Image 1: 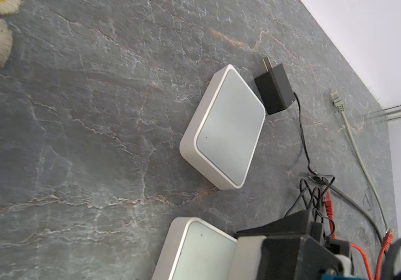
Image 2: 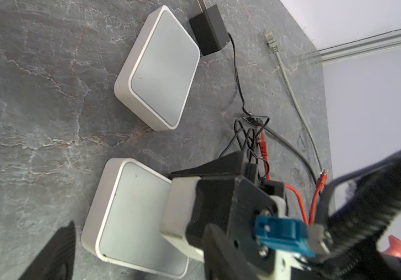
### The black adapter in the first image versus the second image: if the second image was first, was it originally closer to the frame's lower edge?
No.

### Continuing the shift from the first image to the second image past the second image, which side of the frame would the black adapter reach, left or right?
Left.

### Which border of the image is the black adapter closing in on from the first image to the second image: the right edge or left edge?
Left edge.

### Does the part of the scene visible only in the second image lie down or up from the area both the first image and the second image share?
Down.

